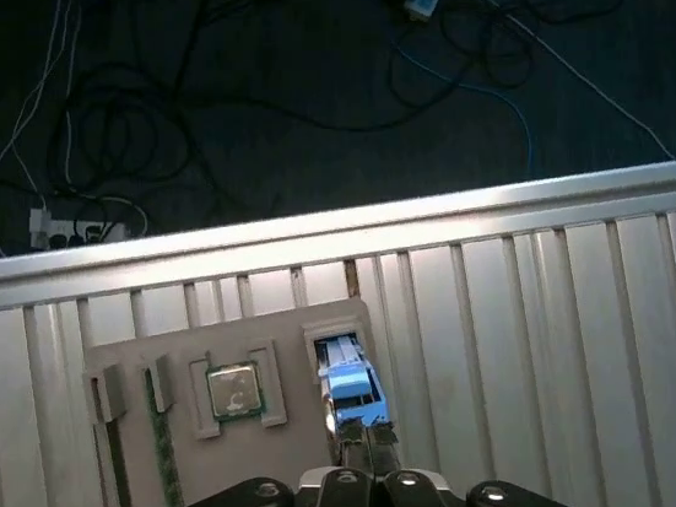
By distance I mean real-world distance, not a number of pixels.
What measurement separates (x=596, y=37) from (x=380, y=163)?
2.060 ft

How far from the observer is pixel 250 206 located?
117.4 centimetres

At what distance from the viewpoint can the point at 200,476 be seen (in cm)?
34.0

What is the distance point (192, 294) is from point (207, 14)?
1046 millimetres

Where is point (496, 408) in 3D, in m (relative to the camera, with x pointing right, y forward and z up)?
(0.116, 0.360, -0.114)

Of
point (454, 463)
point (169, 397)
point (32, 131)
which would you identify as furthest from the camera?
point (32, 131)

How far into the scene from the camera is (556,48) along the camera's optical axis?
121.1cm

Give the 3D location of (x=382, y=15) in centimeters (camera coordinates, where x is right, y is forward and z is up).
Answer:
(10.8, 119.0, 58.4)

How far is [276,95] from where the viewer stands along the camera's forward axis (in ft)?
3.865

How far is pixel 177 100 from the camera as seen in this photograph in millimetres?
1171

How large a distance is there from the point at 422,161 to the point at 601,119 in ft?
1.509

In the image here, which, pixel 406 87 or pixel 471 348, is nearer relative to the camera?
pixel 471 348

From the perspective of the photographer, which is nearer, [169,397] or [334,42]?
[169,397]

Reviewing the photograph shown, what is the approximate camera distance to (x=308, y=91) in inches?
46.49

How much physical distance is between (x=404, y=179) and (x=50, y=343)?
0.954 m

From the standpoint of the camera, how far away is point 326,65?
1.183 meters

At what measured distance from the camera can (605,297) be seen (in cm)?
36.7

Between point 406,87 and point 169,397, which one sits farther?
point 406,87

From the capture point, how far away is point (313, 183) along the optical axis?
118.0cm

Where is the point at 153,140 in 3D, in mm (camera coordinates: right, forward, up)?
(-451, 1171, 276)

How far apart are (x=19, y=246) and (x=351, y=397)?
125.4 cm

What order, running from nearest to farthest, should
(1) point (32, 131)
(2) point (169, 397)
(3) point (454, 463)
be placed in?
(2) point (169, 397), (3) point (454, 463), (1) point (32, 131)

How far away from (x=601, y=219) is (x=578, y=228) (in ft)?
0.061
